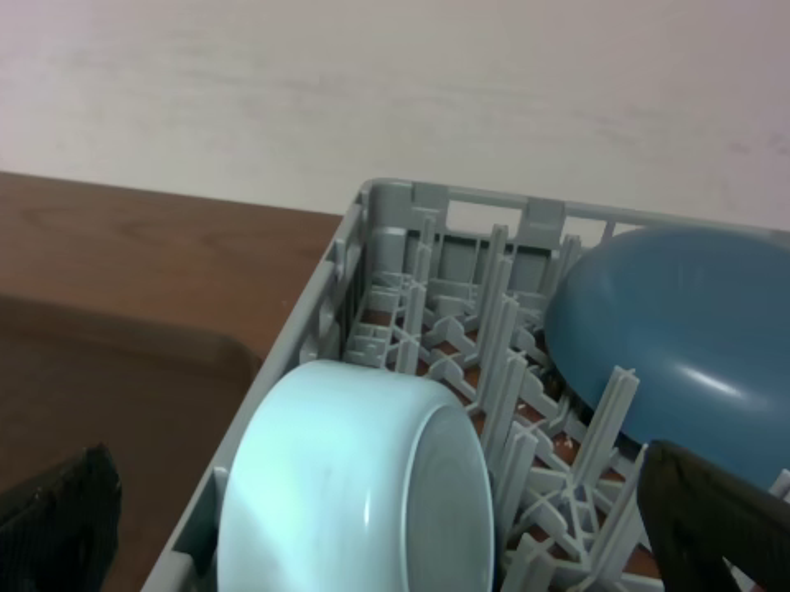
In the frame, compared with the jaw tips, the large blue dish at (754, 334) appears higher.
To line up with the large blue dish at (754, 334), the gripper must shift right.
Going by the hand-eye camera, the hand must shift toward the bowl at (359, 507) down.
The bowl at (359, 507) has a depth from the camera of 14.3cm.
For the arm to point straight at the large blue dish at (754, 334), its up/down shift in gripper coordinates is 6.0cm down.
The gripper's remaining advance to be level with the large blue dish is 16.7cm.
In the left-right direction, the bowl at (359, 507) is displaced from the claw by 0.2cm left.
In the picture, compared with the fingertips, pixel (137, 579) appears lower.
